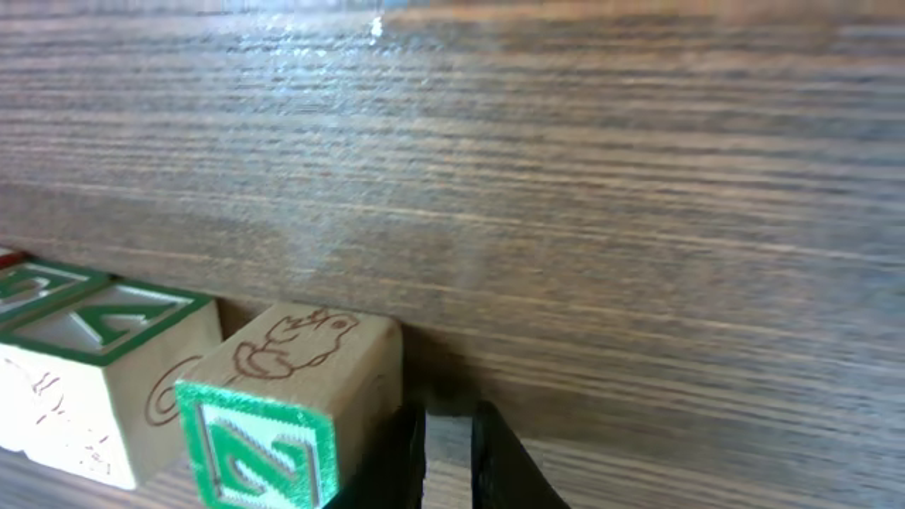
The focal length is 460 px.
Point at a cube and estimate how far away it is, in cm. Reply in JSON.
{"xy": [102, 351], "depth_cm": 8.5}
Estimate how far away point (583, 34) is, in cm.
6.8
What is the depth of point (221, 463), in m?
0.080
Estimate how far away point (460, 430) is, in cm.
10.1
